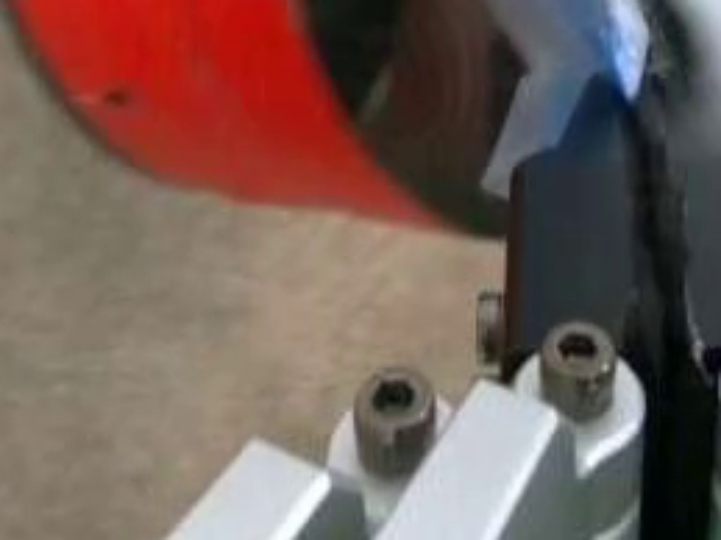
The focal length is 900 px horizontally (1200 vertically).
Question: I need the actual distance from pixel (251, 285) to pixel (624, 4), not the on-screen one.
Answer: roughly 15.2 inches

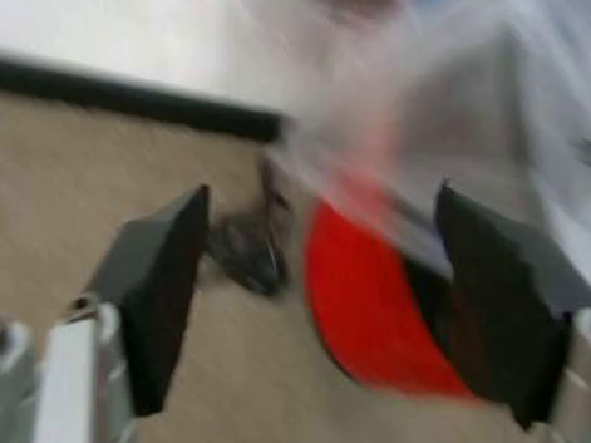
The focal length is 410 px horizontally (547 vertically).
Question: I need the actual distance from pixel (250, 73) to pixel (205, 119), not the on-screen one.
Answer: roughly 3.5 inches

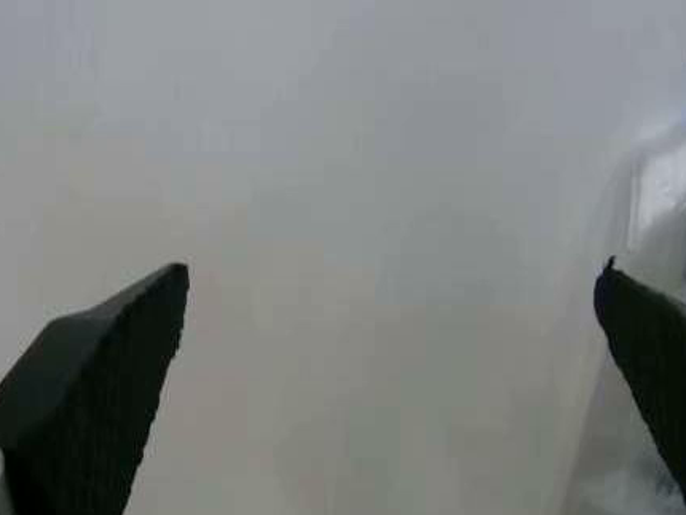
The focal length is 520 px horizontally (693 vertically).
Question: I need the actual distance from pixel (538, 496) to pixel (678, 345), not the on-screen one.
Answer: roughly 16.6 inches

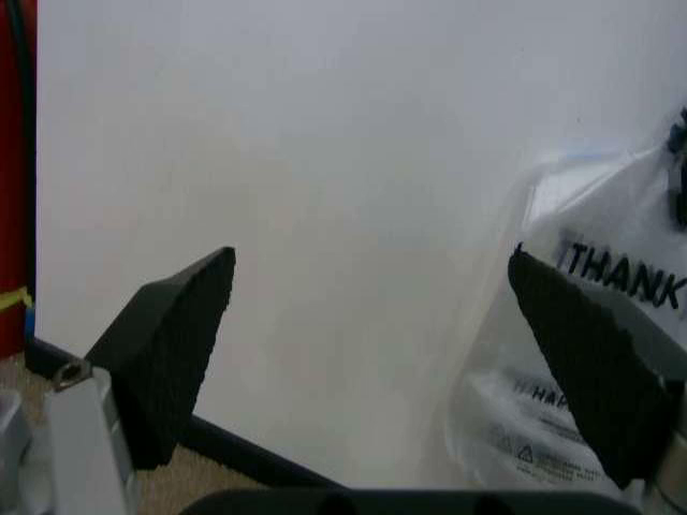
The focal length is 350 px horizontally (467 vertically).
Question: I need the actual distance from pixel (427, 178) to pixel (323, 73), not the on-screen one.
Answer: roughly 6.3 inches

